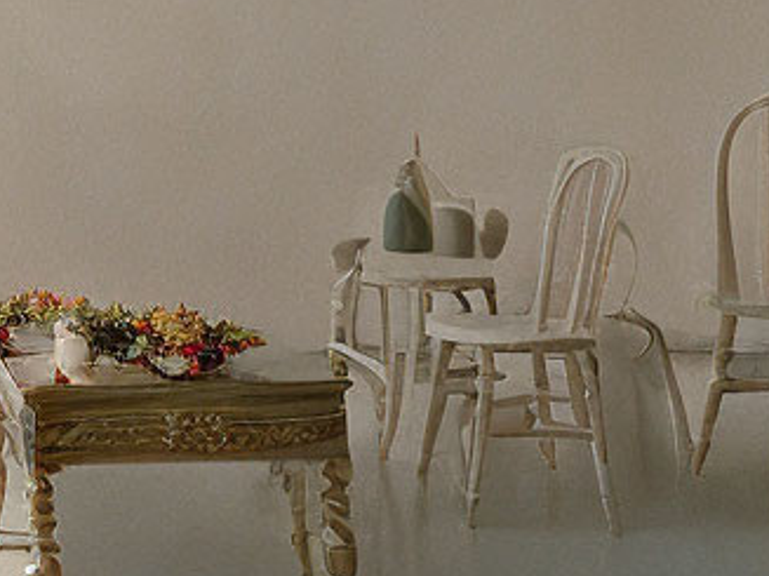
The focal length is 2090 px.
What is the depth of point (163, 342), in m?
3.994
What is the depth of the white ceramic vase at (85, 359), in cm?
392.4
